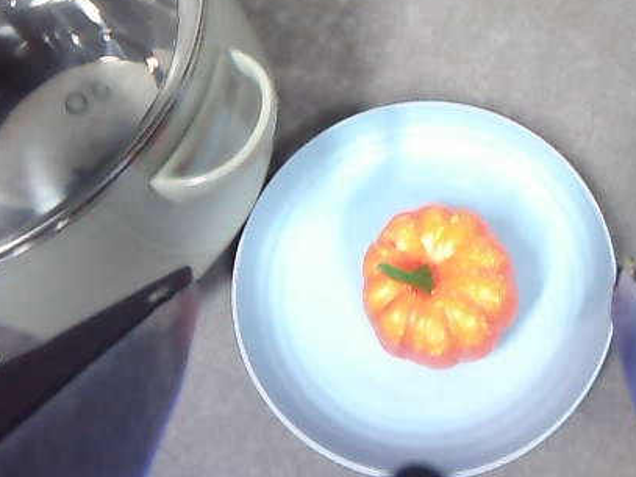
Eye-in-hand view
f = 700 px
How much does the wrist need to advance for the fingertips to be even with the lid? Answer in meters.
0.314 meters
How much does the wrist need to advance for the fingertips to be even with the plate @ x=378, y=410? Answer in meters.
0.174 meters
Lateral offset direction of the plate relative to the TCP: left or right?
left
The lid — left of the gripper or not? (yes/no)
yes
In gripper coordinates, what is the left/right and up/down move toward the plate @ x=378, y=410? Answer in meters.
left 0.014 meters / down 0.184 meters
